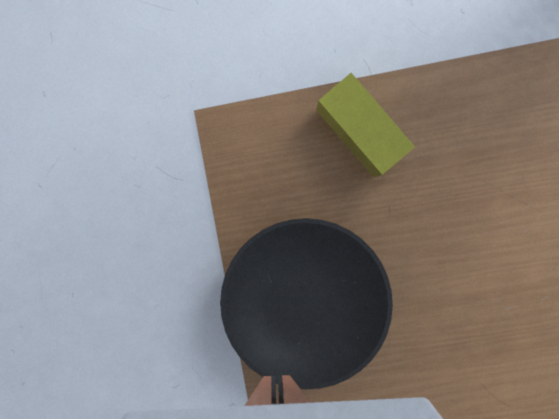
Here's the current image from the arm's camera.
**How far back from the lens is the block located at (363, 126)?**
22.2 centimetres

**Depth of the bowl located at (307, 303) from the viewer?**
24.5 centimetres

**Please compute the straight-line distance between the bowl located at (307, 303) and the block located at (363, 126).**
12.7 centimetres

**What's the length of the vector from point (311, 272) to point (518, 209)?**
15.1 centimetres

